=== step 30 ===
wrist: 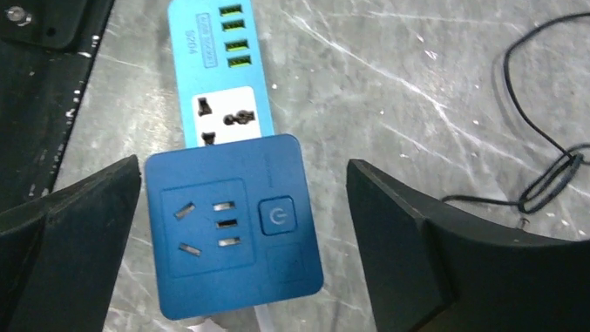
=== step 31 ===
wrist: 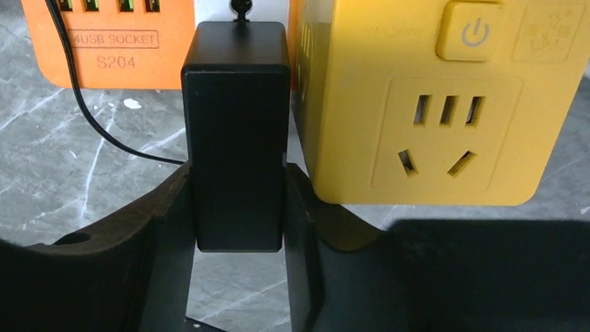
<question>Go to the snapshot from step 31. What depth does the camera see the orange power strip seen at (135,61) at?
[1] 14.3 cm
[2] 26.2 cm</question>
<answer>1</answer>
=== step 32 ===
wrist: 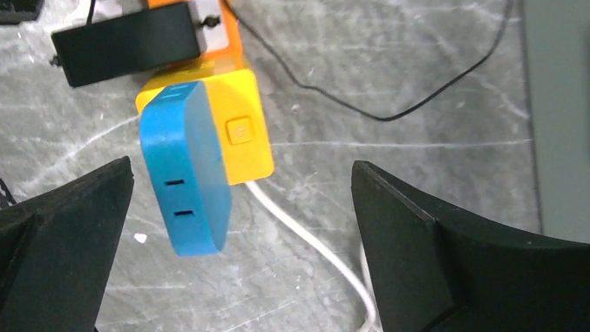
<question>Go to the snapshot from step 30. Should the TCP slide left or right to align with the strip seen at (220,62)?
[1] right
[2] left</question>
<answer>2</answer>
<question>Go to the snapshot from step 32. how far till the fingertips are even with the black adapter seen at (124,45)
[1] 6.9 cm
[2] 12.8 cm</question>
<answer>1</answer>
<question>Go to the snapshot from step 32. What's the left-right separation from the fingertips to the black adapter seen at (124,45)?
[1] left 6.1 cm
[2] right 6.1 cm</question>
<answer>1</answer>
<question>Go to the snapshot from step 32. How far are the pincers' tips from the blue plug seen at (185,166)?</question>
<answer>2.5 cm</answer>
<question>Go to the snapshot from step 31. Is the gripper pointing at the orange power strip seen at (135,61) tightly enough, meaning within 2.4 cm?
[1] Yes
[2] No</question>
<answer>2</answer>
